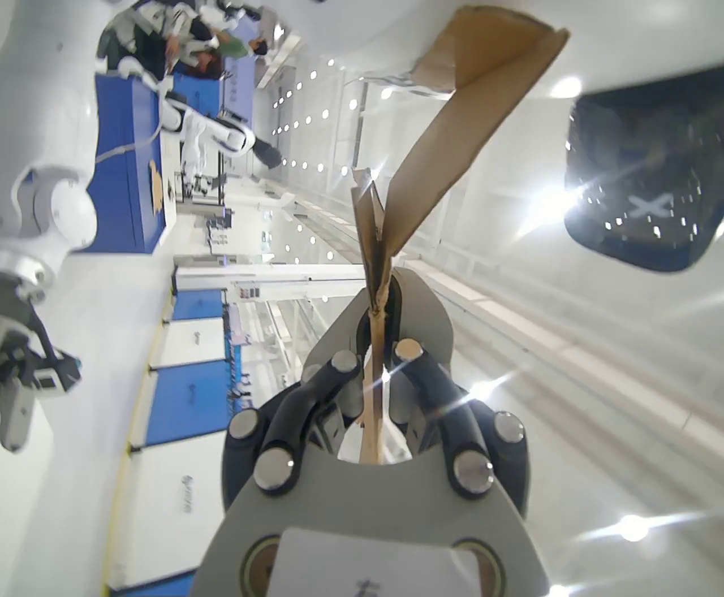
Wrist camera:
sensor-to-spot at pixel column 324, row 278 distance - 5.71 meters
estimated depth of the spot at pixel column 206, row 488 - 2.82 meters
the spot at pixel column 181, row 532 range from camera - 2.39 meters
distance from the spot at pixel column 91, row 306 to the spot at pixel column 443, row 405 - 3.35 meters
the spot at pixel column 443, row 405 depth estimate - 0.07 meters
